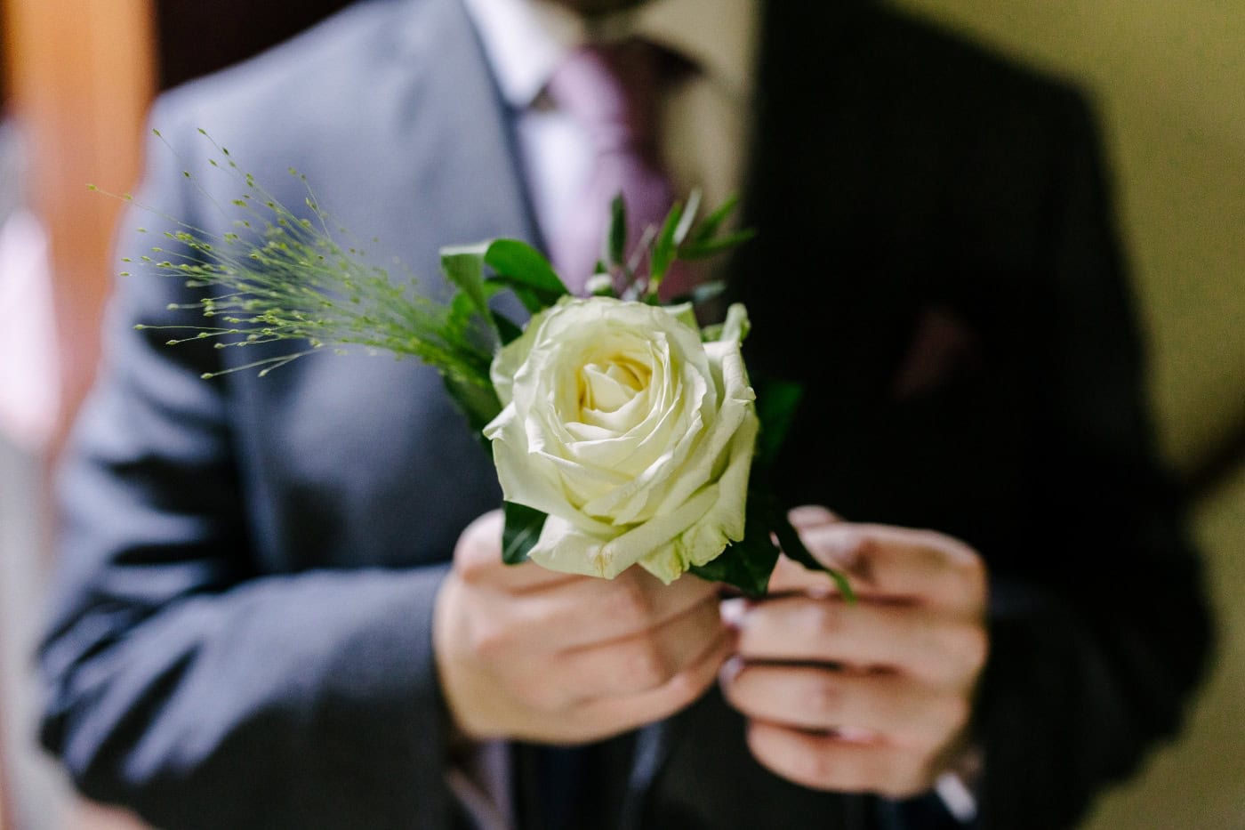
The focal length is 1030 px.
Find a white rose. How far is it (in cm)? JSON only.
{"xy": [626, 437], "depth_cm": 22.4}
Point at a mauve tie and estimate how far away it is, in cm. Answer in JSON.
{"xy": [616, 148], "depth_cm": 41.7}
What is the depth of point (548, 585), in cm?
31.6
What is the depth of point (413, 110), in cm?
43.0
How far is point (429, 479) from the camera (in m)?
0.41
